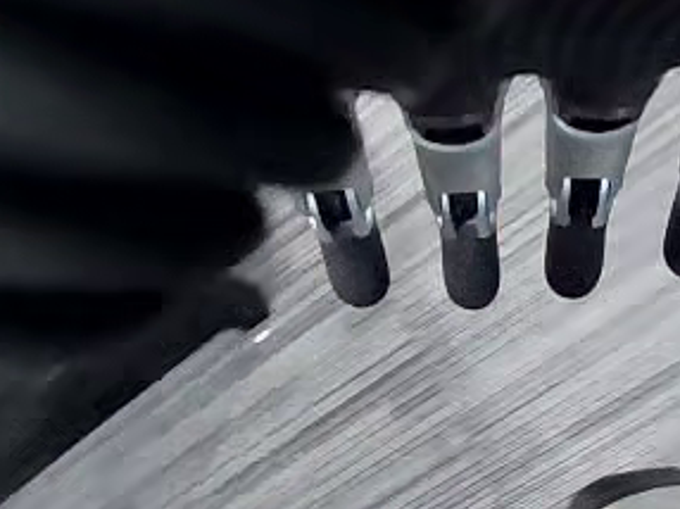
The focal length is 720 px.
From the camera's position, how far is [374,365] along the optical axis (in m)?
0.643

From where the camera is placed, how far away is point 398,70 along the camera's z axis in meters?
0.075

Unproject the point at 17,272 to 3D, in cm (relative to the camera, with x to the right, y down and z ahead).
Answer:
(-4.0, 0.3, 9.9)

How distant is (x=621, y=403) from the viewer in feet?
1.756

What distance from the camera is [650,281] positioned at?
555mm

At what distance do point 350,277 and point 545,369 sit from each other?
42.8 cm

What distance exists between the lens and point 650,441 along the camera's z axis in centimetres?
51.5

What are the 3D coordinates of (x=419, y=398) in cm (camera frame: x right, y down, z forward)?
(6.8, 12.3, 61.5)

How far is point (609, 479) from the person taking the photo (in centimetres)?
52.1

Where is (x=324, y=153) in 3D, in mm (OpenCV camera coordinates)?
(-1, -10, 80)

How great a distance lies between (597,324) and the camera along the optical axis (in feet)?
1.852

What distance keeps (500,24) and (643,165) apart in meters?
0.559

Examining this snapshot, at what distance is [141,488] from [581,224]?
0.642 metres

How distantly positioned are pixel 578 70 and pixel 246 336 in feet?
2.102

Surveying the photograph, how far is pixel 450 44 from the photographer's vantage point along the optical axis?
0.249 feet

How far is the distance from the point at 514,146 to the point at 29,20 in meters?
0.612

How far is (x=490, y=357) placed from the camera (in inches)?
23.52

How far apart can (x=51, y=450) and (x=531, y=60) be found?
80.7 cm
